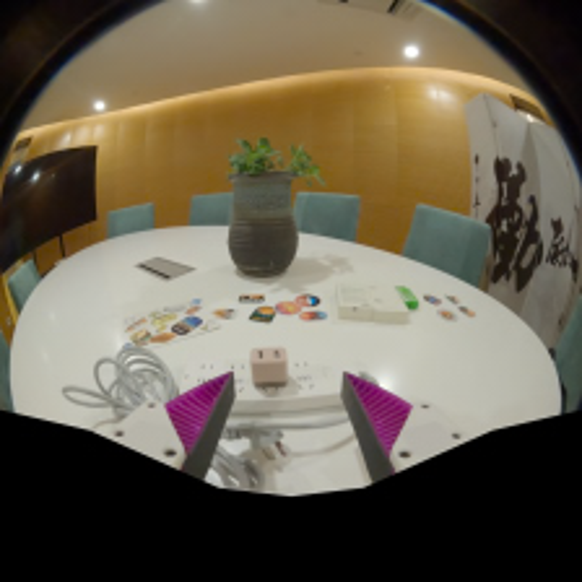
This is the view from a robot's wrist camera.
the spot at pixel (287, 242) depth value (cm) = 58.4
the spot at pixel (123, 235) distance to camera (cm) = 148.9
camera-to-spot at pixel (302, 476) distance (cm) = 17.0
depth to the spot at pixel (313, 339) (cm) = 38.6
